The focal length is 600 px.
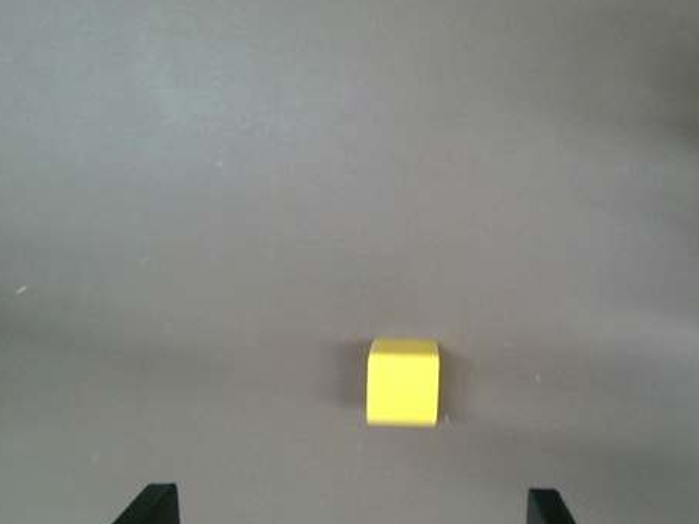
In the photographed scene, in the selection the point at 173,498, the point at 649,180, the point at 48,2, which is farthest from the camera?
the point at 48,2

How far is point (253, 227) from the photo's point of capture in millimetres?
457

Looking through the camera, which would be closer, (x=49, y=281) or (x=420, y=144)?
(x=420, y=144)

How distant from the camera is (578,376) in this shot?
43.5 cm

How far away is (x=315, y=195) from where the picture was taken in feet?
1.471

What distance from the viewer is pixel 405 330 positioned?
17.70 inches

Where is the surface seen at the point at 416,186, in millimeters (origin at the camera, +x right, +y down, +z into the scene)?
(50, -56, 437)

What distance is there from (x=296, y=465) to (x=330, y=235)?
7.32 inches

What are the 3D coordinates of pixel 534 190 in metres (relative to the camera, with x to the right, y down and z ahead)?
(0.135, -0.052, 0.426)

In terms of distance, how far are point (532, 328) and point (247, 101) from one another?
0.271 meters

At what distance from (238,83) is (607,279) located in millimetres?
308

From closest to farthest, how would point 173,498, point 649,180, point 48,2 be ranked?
point 173,498, point 649,180, point 48,2

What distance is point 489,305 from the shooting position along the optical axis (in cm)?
43.9

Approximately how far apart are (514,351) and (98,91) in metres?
0.368

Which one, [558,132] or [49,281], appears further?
[49,281]

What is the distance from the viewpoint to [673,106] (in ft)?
1.335

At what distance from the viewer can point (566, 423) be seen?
44.0cm

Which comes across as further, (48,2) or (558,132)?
(48,2)

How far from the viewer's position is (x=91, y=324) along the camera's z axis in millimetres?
482

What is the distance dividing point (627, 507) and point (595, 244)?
8.28 inches

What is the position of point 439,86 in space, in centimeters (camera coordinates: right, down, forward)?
(6.5, -12.6, 42.8)

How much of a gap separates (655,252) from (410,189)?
18.6cm

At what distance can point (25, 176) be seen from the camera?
1.565 feet
